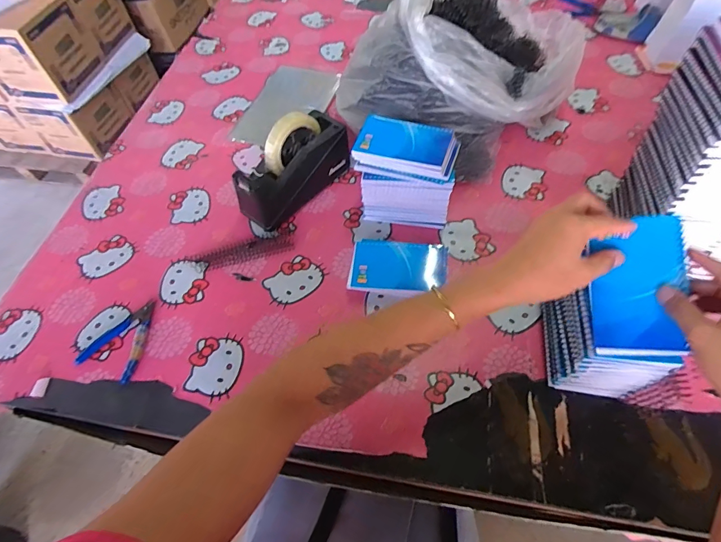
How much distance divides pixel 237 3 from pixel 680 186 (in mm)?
1199

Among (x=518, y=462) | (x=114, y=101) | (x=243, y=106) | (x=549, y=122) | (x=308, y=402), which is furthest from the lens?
(x=114, y=101)

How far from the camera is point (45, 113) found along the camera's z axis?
1.851 meters

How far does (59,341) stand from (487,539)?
1.241 meters

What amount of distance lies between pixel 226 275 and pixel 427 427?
0.374 metres

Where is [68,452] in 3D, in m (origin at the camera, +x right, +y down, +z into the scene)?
(-1.037, 0.642, 1.431)

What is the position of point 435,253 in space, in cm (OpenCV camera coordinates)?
(10.9, -2.5, 58.6)

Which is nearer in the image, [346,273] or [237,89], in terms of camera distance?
[346,273]

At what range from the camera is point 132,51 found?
2.131m

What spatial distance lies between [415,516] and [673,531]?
0.317 metres

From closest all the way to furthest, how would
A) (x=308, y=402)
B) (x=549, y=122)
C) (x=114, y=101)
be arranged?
(x=308, y=402) < (x=549, y=122) < (x=114, y=101)

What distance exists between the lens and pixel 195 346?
572mm

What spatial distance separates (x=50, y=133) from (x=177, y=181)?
176.5 centimetres

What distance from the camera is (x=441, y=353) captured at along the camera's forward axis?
0.542 meters

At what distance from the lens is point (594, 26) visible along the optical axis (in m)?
0.950

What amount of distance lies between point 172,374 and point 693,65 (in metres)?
0.737

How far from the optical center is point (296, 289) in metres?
0.613

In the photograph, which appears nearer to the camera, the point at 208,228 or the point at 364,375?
the point at 364,375

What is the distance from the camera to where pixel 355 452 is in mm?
486

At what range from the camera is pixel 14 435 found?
4.619 ft

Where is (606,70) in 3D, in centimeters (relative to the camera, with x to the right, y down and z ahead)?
(53.9, -43.7, 88.0)

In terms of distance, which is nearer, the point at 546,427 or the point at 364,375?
the point at 364,375

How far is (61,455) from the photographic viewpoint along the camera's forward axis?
142.5 cm
